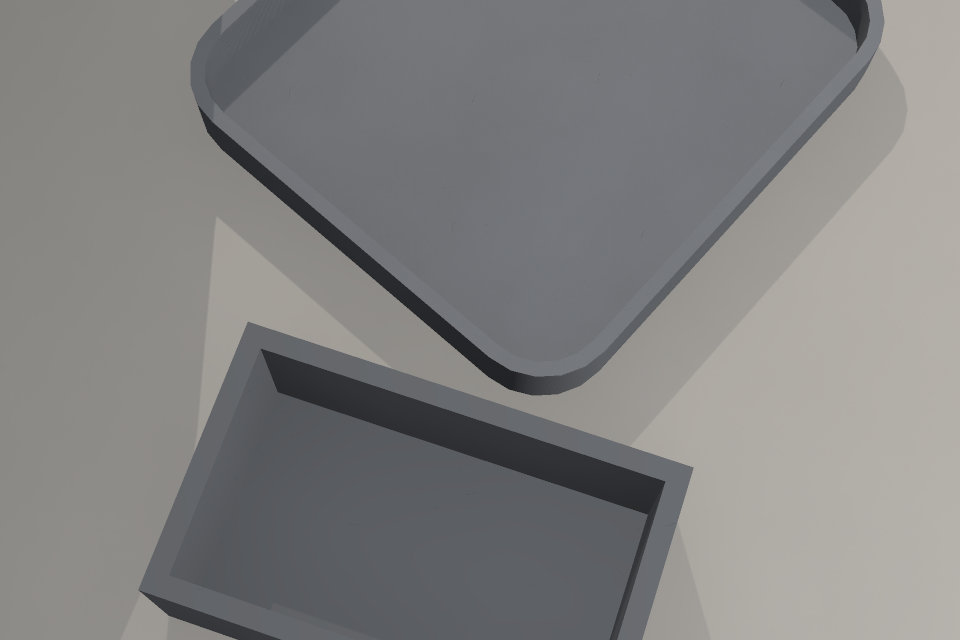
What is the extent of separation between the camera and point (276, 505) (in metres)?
0.505

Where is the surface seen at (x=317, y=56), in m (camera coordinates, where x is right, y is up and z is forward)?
(-0.058, 0.093, 0.558)

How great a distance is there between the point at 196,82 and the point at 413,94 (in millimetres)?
75

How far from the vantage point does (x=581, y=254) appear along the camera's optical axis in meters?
0.534

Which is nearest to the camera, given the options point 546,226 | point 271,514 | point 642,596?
point 642,596

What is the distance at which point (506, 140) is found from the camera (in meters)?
0.548

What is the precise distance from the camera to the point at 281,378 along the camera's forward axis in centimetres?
49.9

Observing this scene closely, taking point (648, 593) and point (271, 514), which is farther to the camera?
point (271, 514)

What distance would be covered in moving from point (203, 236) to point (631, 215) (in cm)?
14.7

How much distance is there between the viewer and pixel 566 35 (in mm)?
562

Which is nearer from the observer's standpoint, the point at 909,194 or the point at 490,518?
the point at 490,518

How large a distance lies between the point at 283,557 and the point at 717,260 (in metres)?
0.177

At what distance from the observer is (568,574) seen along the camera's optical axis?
49.9cm

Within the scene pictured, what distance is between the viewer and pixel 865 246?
1.770 feet

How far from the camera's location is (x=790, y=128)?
0.530 metres

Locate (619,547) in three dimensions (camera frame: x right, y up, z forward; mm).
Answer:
(44, -73, 502)

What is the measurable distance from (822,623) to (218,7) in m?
0.299

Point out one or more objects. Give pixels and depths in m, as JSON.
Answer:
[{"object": "tray", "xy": [405, 512], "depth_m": 0.505}]
